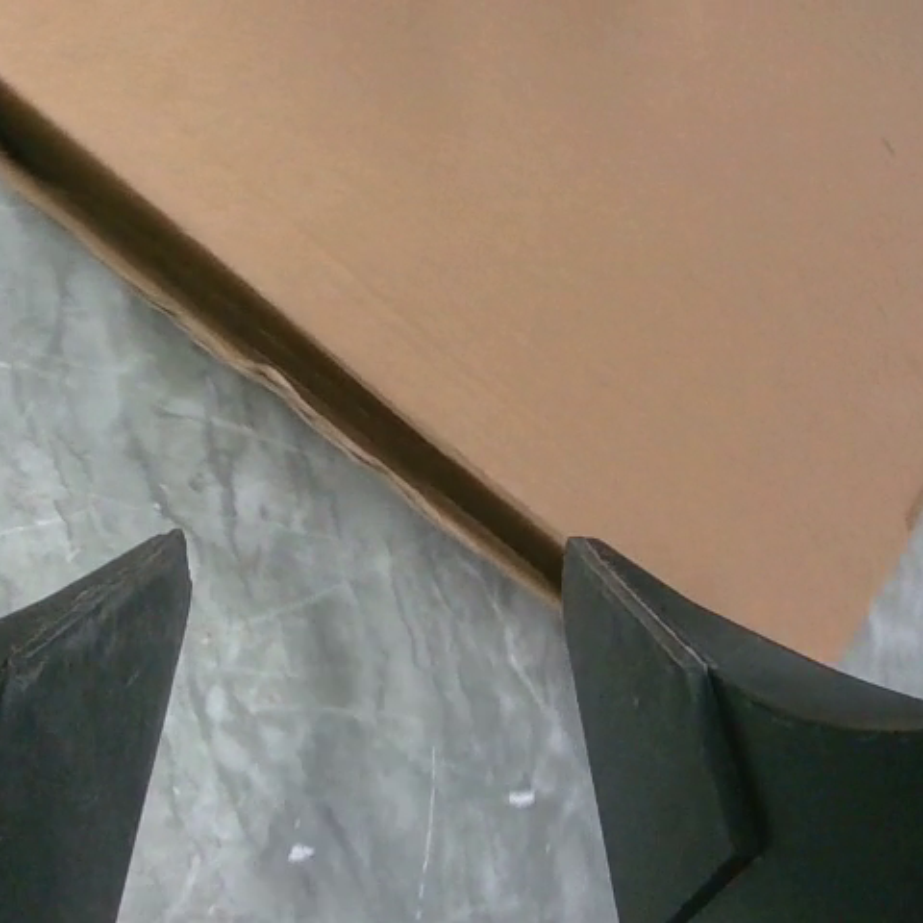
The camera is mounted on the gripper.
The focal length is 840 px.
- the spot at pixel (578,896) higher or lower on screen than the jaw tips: lower
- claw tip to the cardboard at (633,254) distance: 10cm
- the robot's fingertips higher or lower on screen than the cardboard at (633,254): lower
